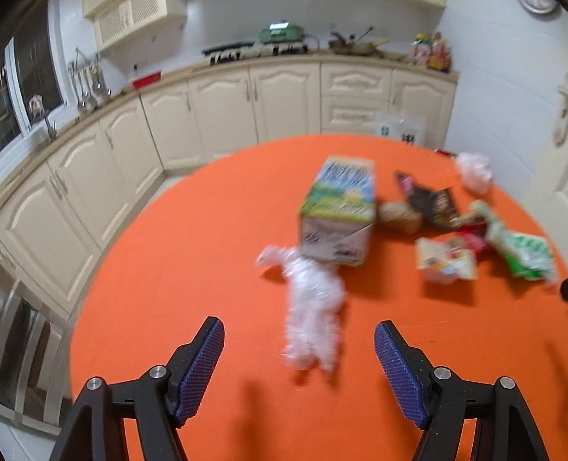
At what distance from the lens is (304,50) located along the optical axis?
131.4cm

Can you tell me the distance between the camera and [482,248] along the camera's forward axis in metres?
0.177

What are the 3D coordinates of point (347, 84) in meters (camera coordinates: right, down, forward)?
(0.339, -0.841, 1.202)

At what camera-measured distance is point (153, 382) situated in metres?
0.064

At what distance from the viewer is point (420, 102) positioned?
3.807ft

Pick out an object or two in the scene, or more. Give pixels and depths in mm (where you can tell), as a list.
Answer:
- dark snack bag (431, 203): 213 mm
- milk carton (340, 211): 169 mm
- crumpled clear plastic wrap (315, 310)
- knotted white bag (473, 170): 240 mm
- round orange table (217, 258): 227 mm
- small white packet (447, 260): 161 mm

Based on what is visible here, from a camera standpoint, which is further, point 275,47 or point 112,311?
point 275,47

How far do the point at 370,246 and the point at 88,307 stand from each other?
11.89 inches

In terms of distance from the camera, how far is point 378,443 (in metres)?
0.100

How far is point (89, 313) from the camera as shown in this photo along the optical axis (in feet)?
0.640

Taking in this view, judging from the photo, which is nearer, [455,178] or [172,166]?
[455,178]

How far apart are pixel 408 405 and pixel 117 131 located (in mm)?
1709

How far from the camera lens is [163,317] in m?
0.186

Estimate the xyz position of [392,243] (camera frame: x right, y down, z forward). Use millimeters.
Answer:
(99, 10, 213)

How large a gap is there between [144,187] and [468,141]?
79.83 inches

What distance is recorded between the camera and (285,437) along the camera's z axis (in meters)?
0.113

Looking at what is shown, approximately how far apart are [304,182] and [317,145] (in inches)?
4.22

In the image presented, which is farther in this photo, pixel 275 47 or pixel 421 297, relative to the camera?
pixel 275 47
